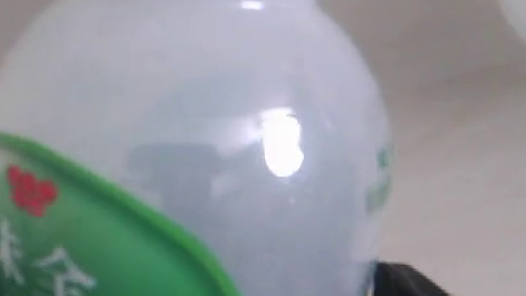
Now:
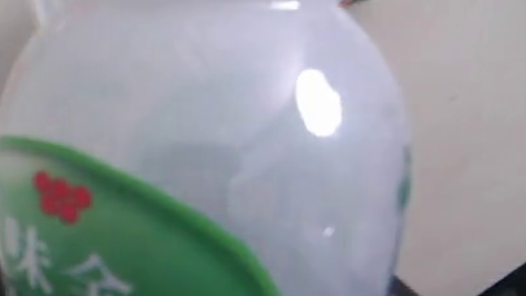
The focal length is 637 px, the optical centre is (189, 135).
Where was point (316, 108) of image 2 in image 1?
moved
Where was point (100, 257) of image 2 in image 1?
moved
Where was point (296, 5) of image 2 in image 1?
moved
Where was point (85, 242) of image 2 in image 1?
moved
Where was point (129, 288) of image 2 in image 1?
moved
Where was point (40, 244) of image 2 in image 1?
moved
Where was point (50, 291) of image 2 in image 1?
moved
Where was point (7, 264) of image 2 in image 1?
on the gripper
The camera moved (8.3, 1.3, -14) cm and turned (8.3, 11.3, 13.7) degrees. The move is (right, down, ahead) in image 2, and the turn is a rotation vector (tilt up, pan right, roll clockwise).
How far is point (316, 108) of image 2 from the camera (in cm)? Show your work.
Match in image 1: it moved, so can't triangulate
Depth by eye: about 8.0 cm
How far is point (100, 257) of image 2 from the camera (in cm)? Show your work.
Match in image 1: it moved, so can't triangulate
Depth by eye: about 7.5 cm
